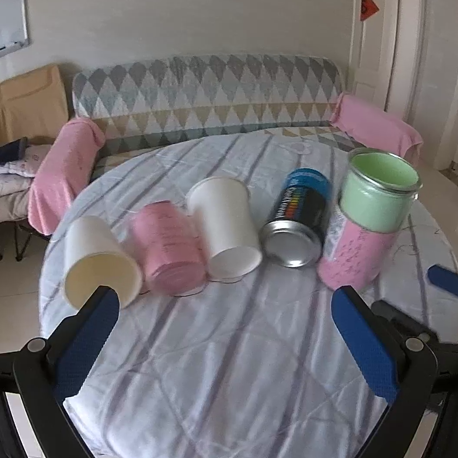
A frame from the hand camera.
[request] Would you mind estimating how wide the pink cup at (170, 253) is (mm)? No need to be exact.
[reply] approximately 53 mm
[request] Tell me the distance between the patterned sofa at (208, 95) and the cream cup at (98, 260). Report lengths in mm. No need to be exact.
[reply] approximately 1265 mm
[request] Work out how long the pink cup at (170, 253) is. Report lengths in mm. No need to be exact.
[reply] approximately 88 mm
[request] camera to the cream cup at (98, 260) distance pls
Report lengths in mm. No need to be exact.
[reply] approximately 203 mm
[request] Ignore everything else; how wide is the white cup at (226, 225) (mm)? No need to be exact.
[reply] approximately 56 mm
[request] Length of the white cup at (226, 225) (longest side) (mm)? No need to be exact.
[reply] approximately 106 mm
[request] Pick the farther one: the round table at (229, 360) or the patterned sofa.
[reply] the patterned sofa
